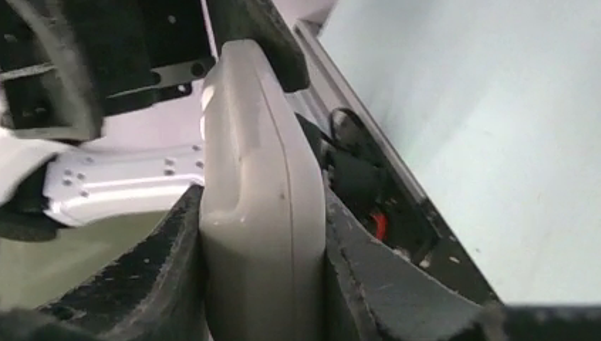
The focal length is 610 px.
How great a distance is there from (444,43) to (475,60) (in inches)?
1.94

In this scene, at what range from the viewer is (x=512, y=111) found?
488mm

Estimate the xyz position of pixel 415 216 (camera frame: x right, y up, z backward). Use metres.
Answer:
(0.101, -0.040, -0.553)

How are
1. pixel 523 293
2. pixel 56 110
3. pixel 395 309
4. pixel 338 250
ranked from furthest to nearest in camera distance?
pixel 523 293 > pixel 56 110 > pixel 338 250 > pixel 395 309

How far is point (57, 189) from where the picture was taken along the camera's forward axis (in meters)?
0.549

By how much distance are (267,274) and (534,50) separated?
434 mm

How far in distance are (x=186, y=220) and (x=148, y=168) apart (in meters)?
0.447

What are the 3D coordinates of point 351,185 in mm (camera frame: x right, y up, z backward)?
(46, -13, -571)

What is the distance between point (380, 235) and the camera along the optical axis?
575 mm

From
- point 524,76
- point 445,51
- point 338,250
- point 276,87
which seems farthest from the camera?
point 445,51

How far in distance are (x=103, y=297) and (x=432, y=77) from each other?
530 millimetres

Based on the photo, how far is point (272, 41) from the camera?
203 millimetres

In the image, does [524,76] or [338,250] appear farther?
[524,76]

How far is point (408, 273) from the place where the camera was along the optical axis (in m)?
0.091

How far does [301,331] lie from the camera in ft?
0.354

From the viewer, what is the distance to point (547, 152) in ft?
1.492

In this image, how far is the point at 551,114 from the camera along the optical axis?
45.7 centimetres

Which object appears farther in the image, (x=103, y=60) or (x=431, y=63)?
(x=431, y=63)

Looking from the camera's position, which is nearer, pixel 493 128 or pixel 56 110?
pixel 56 110

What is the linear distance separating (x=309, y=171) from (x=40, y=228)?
510 millimetres

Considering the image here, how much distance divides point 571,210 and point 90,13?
341 millimetres

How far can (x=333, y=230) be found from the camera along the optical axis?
0.110 meters

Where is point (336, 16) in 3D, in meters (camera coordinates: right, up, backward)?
(0.043, 0.190, -0.746)
